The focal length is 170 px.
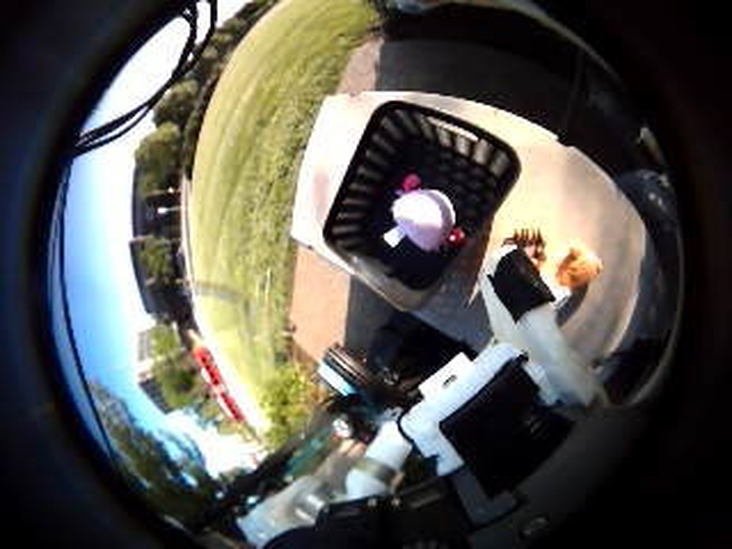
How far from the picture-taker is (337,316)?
1.466 metres

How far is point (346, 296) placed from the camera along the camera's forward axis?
134.7 centimetres

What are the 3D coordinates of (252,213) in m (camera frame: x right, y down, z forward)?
(-1.449, -0.732, 1.954)

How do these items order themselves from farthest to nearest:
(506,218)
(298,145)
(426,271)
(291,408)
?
(291,408) → (298,145) → (426,271) → (506,218)

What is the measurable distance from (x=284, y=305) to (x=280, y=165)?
4.959 ft

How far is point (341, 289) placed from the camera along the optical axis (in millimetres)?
1356

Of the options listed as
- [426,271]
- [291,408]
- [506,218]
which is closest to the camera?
[506,218]

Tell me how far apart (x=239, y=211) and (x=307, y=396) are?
274.0cm

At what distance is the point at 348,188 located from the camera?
37.6 centimetres

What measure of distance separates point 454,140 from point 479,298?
36.7 cm

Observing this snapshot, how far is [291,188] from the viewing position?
1.408 metres

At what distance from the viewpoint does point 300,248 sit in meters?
1.539

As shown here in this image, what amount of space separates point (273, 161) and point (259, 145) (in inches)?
21.47

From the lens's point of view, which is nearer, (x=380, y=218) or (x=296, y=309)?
(x=380, y=218)

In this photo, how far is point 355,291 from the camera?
128.5cm

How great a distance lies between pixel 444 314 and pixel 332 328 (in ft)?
4.197

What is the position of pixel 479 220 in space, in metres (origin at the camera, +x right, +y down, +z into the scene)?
(0.254, -0.110, 0.335)

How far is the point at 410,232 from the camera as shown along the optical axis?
0.354 meters

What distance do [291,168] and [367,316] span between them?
1.440 meters

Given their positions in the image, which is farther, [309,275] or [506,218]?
[309,275]

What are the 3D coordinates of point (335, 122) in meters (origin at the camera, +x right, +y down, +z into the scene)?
(-0.100, -0.501, 0.471)

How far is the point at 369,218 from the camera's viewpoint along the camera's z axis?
1.600 ft

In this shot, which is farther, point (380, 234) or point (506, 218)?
point (380, 234)
